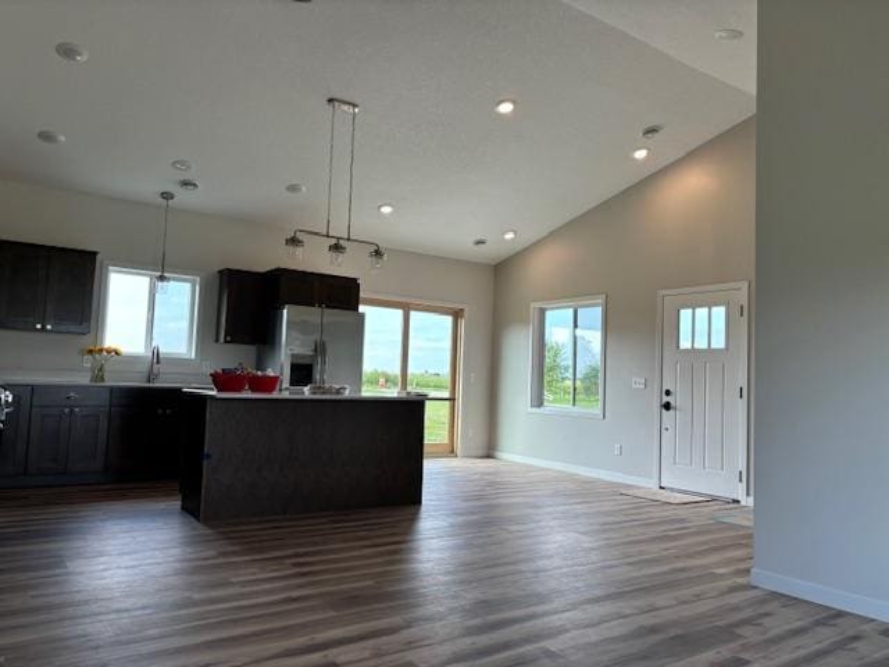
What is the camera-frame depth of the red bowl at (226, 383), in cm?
494.5
